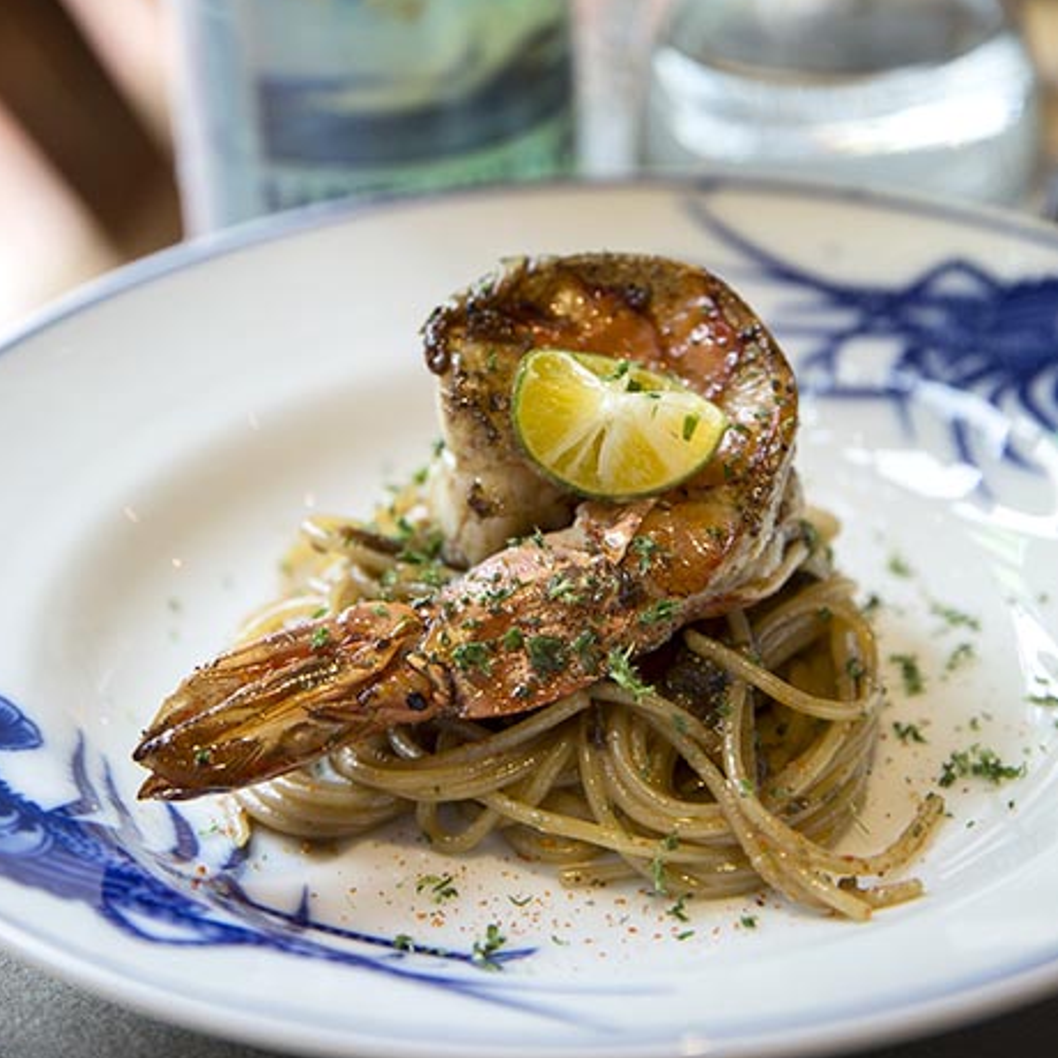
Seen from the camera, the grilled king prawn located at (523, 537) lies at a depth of 0.56 metres.
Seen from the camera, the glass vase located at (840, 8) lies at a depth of 0.74 metres.
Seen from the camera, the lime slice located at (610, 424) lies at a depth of 0.54 metres.
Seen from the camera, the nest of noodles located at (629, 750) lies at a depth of 0.56 metres.
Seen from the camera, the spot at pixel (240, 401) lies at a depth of 0.64 metres.
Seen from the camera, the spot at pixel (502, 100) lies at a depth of 0.74 metres.
